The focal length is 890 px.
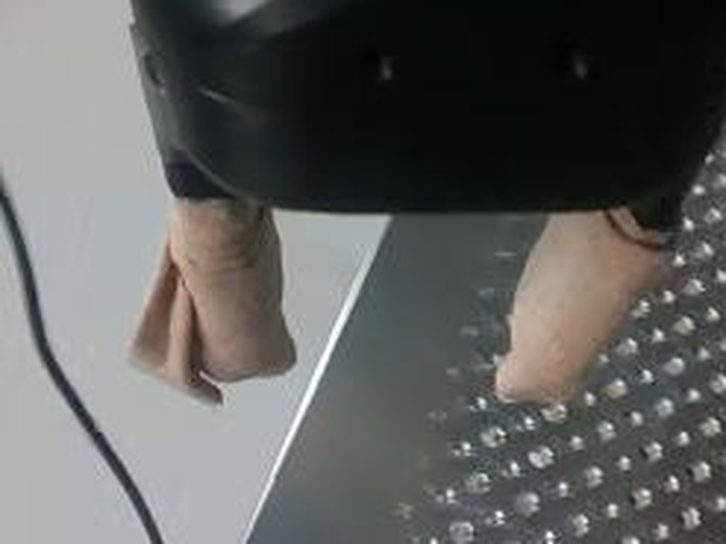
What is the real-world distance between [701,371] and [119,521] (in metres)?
0.24

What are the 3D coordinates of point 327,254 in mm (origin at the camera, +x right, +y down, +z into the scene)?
(-15, -8, 380)

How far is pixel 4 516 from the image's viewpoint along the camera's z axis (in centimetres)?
31.6

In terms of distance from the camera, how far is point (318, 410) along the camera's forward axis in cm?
34.7

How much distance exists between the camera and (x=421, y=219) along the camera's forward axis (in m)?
0.39

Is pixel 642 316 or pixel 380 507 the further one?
pixel 642 316

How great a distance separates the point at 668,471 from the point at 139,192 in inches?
9.69

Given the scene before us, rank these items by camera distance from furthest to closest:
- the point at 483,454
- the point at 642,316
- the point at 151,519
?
the point at 642,316 → the point at 483,454 → the point at 151,519

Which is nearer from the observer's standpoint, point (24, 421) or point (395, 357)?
point (24, 421)

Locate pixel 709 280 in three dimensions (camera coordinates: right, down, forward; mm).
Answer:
(153, 4, 397)

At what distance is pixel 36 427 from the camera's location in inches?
13.07

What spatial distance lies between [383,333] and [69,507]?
0.450ft

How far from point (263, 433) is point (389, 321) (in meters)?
0.07

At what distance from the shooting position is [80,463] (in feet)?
1.08

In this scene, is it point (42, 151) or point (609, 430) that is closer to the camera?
point (609, 430)

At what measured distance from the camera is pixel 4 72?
402 mm

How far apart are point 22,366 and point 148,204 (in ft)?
0.28

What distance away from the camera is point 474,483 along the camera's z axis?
0.34 metres

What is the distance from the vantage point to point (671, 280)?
1.294 feet

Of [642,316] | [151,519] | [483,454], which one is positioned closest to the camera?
[151,519]

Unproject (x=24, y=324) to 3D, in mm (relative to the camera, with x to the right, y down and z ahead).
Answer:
(-133, 21, 349)

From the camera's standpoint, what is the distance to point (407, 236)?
387 millimetres

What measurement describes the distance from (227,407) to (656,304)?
0.19 metres
